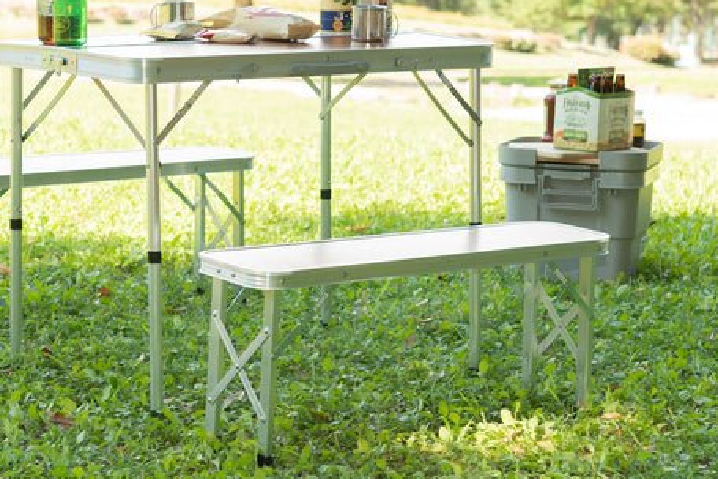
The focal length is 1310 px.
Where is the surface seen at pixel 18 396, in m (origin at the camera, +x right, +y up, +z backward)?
(-1.13, -0.52, -4.36)

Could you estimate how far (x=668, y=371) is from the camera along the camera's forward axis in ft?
15.9

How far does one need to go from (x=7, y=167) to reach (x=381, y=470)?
226 cm

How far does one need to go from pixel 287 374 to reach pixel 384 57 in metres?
1.25

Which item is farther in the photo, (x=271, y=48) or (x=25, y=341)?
(x=25, y=341)

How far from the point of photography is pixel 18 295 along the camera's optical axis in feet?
15.7

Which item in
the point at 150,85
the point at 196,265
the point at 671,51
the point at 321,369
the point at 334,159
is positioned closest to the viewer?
the point at 150,85

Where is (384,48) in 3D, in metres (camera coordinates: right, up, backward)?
(0.09, 0.64, -4.39)

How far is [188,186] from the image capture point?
835 cm

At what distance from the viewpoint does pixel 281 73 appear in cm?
417

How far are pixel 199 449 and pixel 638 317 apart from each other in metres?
2.41

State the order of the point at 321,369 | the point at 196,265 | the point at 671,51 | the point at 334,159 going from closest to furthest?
the point at 321,369
the point at 196,265
the point at 334,159
the point at 671,51

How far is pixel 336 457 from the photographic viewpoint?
157 inches

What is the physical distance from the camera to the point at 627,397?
458 cm

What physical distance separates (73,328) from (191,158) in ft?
2.90

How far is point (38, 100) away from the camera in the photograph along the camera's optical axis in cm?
1548

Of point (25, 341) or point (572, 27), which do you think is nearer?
point (25, 341)

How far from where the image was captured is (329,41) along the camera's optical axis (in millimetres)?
4556

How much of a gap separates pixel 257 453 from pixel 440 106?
1431 mm

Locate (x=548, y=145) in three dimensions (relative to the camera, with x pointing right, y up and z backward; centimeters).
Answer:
(89, 44, -623)

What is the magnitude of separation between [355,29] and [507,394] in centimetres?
136

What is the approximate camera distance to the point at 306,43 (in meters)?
4.47

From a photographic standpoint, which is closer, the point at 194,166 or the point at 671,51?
the point at 194,166
